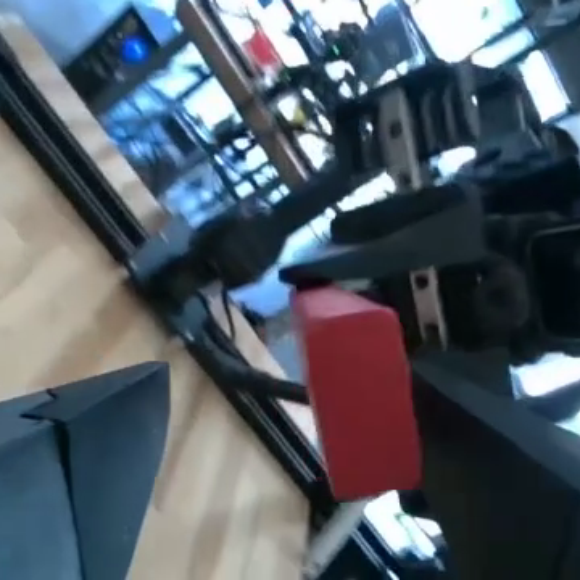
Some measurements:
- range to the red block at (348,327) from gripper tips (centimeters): 2.7
